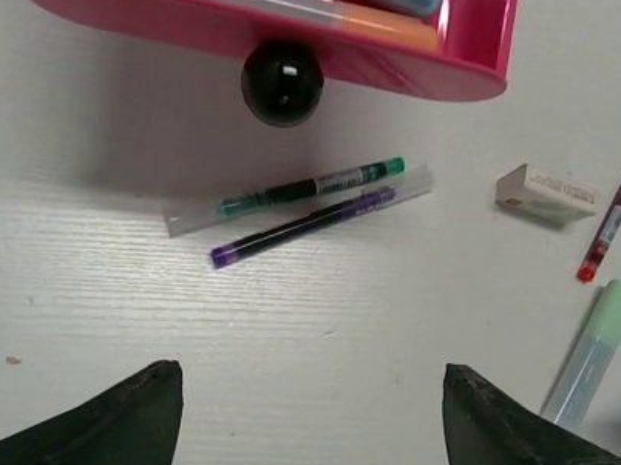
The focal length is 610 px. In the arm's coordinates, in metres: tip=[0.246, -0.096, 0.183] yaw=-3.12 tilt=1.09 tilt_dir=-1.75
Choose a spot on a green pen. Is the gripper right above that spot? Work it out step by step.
Green pen: pixel (196, 213)
Spot straight below the gripper: (204, 395)
Offset right in the image ≈ -0.007 m
Offset up in the image ≈ 0.095 m
Image right, in the arm's axes = (cos(yaw), sin(yaw)) = (cos(-3.12), sin(-3.12)) = (-1.000, -0.022)
Image up, in the arm's axes = (-sin(yaw), cos(yaw)) = (0.022, -1.000)
Move = offset right × image right + offset up × image up = -0.007 × (-1.000, -0.022) + 0.095 × (0.022, -1.000) = (0.009, -0.095) m
Goal = tip + move = (0.246, -0.096) + (0.009, -0.095) = (0.255, -0.191) m
Length of the move = √(0.009² + (-0.095)²) = 0.095 m
Lined up (within 0.02 m)? 0.095 ≥ 0.02, so no
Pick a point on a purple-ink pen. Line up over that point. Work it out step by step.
Purple-ink pen: pixel (416, 183)
Spot straight below the gripper: (204, 395)
Offset right in the image ≈ 0.120 m
Offset up in the image ≈ 0.126 m
Image right, in the arm's axes = (cos(yaw), sin(yaw)) = (cos(-3.12), sin(-3.12)) = (-1.000, -0.022)
Image up, in the arm's axes = (-sin(yaw), cos(yaw)) = (0.022, -1.000)
Move = offset right × image right + offset up × image up = 0.120 × (-1.000, -0.022) + 0.126 × (0.022, -1.000) = (-0.117, -0.129) m
Goal = tip + move = (0.246, -0.096) + (-0.117, -0.129) = (0.129, -0.225) m
Length of the move = √((-0.117)² + (-0.129)²) = 0.174 m
Lined up to begin with (within 0.02 m)? 0.174 ≥ 0.02, so no
